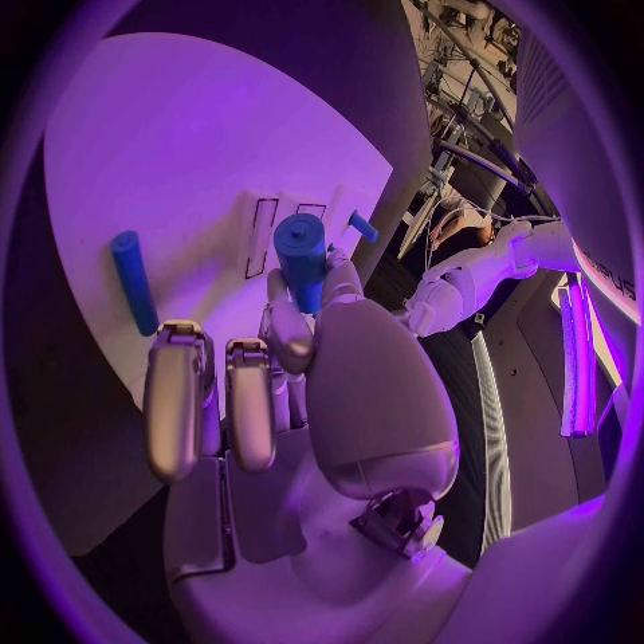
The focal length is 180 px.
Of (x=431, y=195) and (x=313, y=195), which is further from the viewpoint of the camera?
(x=431, y=195)

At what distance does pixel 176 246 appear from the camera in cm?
8.3

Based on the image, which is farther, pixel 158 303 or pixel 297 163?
pixel 297 163

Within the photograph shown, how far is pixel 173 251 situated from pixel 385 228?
1.650 feet

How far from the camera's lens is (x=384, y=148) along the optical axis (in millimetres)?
198

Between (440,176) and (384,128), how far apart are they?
1227 millimetres

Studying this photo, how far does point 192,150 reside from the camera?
6.1 cm

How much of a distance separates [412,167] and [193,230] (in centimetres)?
46.6

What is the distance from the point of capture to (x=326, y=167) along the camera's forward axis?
144mm

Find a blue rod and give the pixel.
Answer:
(134, 281)

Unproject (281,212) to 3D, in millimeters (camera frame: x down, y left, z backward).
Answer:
(-63, 26, -120)

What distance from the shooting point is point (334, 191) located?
0.176 metres

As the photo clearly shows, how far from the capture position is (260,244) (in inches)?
5.02

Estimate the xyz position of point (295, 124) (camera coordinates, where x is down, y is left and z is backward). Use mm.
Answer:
(-108, 15, -95)

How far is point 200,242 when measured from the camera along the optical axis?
95 mm

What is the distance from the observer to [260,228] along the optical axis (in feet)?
0.384

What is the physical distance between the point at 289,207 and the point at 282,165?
0.084 ft

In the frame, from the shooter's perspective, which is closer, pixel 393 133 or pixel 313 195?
pixel 313 195
